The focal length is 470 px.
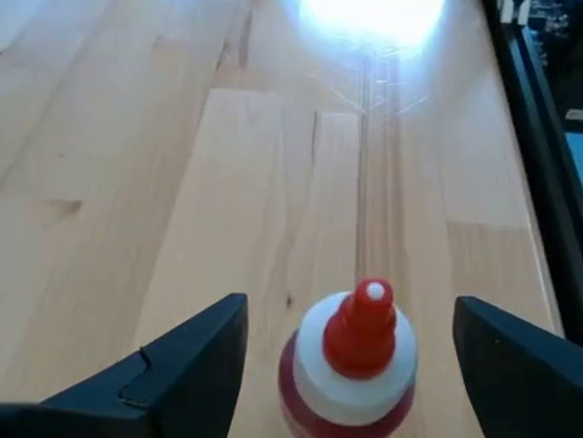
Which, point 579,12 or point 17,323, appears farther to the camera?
point 579,12

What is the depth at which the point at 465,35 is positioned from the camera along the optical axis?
0.342 m

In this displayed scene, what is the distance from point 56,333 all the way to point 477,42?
0.326 metres

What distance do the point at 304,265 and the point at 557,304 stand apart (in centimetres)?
12.1

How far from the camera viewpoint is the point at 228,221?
237 mm

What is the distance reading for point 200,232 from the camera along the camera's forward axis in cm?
23.2

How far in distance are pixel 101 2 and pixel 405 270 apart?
300 mm

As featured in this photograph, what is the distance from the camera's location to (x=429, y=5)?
0.365 m

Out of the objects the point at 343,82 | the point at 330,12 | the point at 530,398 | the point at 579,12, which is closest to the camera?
the point at 530,398

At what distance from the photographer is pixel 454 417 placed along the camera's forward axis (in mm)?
181

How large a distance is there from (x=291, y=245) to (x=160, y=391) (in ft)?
0.550

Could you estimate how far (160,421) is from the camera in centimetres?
6.0

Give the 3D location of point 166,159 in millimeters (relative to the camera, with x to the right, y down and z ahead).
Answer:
(-69, -33, 261)

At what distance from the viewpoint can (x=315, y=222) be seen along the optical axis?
23.7cm

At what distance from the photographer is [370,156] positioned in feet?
0.873

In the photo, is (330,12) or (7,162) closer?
(7,162)

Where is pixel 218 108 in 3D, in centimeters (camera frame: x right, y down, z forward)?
(-4.4, -6.7, 28.6)

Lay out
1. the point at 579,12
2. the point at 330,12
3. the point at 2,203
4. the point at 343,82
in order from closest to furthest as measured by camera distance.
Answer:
the point at 2,203 → the point at 343,82 → the point at 330,12 → the point at 579,12

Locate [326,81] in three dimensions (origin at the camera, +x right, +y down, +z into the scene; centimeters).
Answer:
(2.3, -8.9, 30.5)

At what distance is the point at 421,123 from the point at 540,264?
0.109 meters

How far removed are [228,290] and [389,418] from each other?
0.123 metres

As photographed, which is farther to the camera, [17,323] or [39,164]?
[39,164]

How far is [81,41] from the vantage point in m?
0.325
